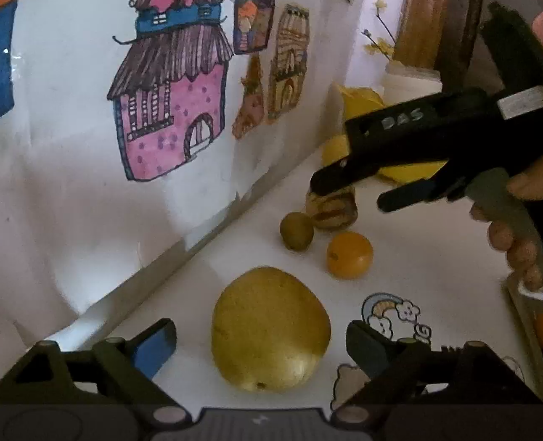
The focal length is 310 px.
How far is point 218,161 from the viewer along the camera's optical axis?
185 millimetres

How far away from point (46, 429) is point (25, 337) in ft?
0.183

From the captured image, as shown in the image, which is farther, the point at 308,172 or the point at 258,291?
the point at 308,172

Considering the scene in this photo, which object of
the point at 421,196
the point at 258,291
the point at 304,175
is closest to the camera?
the point at 258,291

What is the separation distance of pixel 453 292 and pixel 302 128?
0.231 meters

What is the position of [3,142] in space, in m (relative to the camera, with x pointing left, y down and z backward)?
(0.081, -0.026, -0.067)

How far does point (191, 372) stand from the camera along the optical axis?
13.9 cm

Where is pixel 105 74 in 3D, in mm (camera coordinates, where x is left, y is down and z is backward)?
(60, -55, -94)

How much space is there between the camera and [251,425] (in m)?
0.050

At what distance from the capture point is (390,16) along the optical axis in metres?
0.422

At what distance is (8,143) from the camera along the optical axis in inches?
2.70

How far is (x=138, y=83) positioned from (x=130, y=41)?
0.062 ft

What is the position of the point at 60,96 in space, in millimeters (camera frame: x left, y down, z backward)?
(69, -44, -81)

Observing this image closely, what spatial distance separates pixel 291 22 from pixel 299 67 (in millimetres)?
54

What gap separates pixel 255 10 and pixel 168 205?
12.9 cm

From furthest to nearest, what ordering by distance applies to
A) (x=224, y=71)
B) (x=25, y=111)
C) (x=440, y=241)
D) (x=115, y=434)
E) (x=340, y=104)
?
(x=340, y=104) > (x=440, y=241) > (x=224, y=71) > (x=25, y=111) > (x=115, y=434)

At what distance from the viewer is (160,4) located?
10.0 centimetres

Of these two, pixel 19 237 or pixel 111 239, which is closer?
pixel 19 237

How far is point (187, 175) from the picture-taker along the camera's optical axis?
16.2 centimetres

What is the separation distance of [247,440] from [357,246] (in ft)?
0.600

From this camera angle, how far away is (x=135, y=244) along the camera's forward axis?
0.135 meters

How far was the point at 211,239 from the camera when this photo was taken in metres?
0.230

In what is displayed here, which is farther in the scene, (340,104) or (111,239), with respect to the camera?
(340,104)
